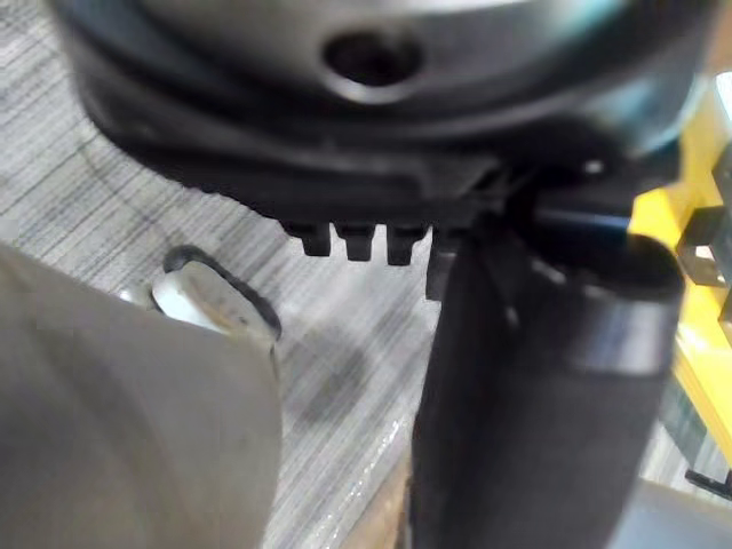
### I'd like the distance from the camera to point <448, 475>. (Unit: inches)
2.4 in.

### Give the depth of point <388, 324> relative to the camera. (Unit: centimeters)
62.3 cm.

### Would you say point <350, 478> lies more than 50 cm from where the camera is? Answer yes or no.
Yes.

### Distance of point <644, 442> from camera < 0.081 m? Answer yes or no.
Yes.

